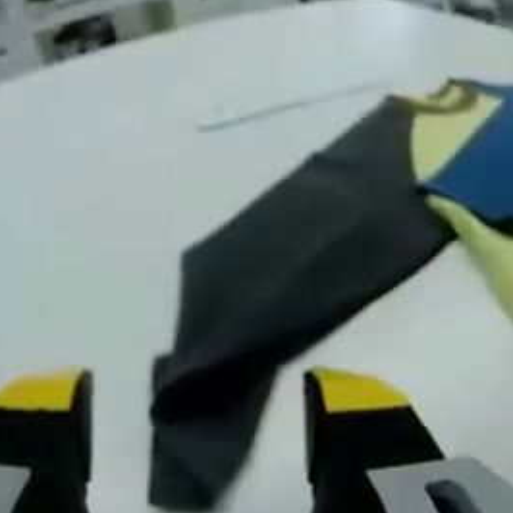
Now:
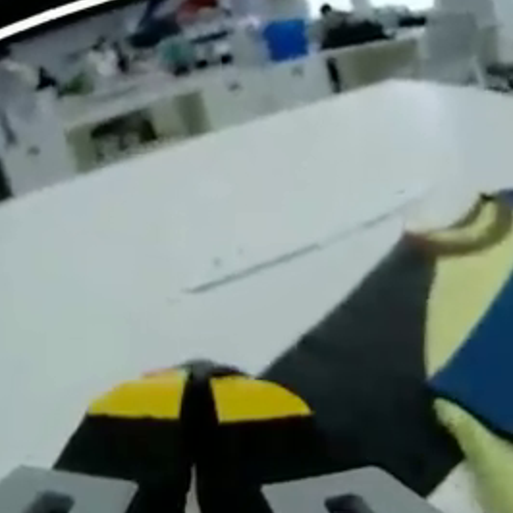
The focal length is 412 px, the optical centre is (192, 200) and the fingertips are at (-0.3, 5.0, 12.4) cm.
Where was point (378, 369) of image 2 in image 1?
[378, 175]
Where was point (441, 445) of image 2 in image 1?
[436, 224]
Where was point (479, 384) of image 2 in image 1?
[461, 189]
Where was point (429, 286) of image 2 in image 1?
[409, 130]
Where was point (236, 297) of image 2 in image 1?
[245, 133]
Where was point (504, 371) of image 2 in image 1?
[481, 184]
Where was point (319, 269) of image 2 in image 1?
[314, 116]
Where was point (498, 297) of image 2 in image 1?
[468, 142]
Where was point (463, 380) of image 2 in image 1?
[448, 186]
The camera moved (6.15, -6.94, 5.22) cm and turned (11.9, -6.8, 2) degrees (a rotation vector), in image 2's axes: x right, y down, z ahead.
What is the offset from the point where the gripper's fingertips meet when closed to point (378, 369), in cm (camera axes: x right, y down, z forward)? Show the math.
Same point in image 1: (378, 175)
Lens distortion: too large to triangulate
Depth by eye ≈ 21.9 cm
Right of the camera ≈ 11.5 cm
Down from the camera ≈ 10.4 cm
From the fingertips = (right, down, depth) − fingertips = (11.5, 10.4, 21.9) − (-0.3, 5.0, 12.4) = (11.8, 5.4, 9.5) cm
Is that point where the fingertips would close? no
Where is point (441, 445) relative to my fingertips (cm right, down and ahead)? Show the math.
Same point in image 1: (436, 224)
Lens distortion: too large to triangulate
Depth by eye ≈ 15.3 cm
Right of the camera ≈ 12.8 cm
Down from the camera ≈ 12.6 cm
From the fingertips = (right, down, depth) − fingertips = (12.8, 12.6, 15.3) − (-0.3, 5.0, 12.4) = (13.1, 7.6, 2.9) cm
Is that point where the fingertips would close? no
